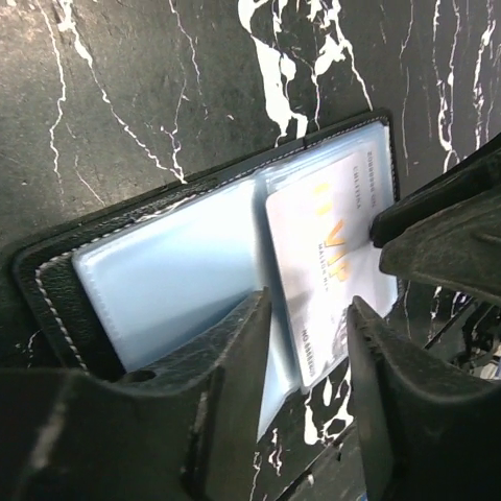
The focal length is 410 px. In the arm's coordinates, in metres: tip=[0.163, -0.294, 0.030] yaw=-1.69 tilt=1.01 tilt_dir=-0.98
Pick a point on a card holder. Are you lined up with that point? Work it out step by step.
Card holder: at (74, 276)
Where the gripper would land, going straight down: (291, 299)
Gap right in the image: about -0.069 m
Gap up in the image: about 0.026 m
Image right, in the arm's axes = (cos(yaw), sin(yaw)) = (cos(-1.69), sin(-1.69)) = (-0.119, -0.993)
Image up, in the arm's axes = (-sin(yaw), cos(yaw)) = (0.993, -0.119)
Move = gap right * image right + gap up * image up = -0.069 * (-0.119, -0.993) + 0.026 * (0.993, -0.119) = (0.034, 0.065) m
Goal = tip + move = (0.163, -0.294) + (0.034, 0.065) = (0.197, -0.229) m
Distance to move = sqrt(0.034^2 + 0.065^2) = 0.073 m
Lined up (within 0.02 m)? 0.073 >= 0.02, so no
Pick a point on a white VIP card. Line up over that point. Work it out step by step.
White VIP card: at (323, 214)
Where the gripper would land, going straight down: (291, 299)
Gap right in the image: about 0.018 m
Gap up in the image: about 0.030 m
Image right, in the arm's axes = (cos(yaw), sin(yaw)) = (cos(-1.69), sin(-1.69)) = (-0.119, -0.993)
Image up, in the arm's axes = (-sin(yaw), cos(yaw)) = (0.993, -0.119)
Move = gap right * image right + gap up * image up = 0.018 * (-0.119, -0.993) + 0.030 * (0.993, -0.119) = (0.028, -0.021) m
Goal = tip + move = (0.163, -0.294) + (0.028, -0.021) = (0.191, -0.315) m
Distance to move = sqrt(0.028^2 + (-0.021)^2) = 0.035 m
Lined up before moving (within 0.02 m)? 0.035 >= 0.02, so no
